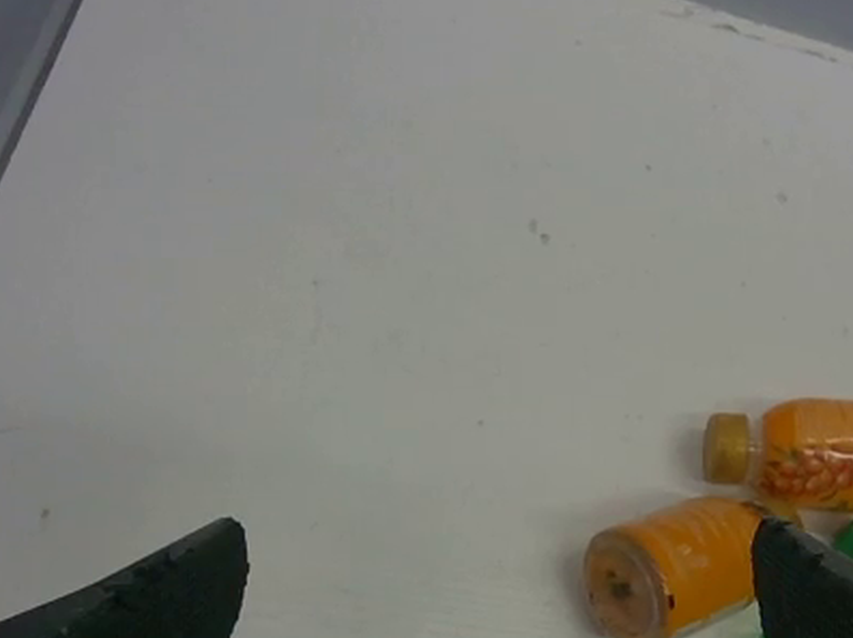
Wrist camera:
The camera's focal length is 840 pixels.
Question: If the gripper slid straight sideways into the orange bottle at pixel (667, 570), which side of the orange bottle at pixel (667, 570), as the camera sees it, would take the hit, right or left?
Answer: left

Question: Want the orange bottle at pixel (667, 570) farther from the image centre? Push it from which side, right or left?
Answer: left

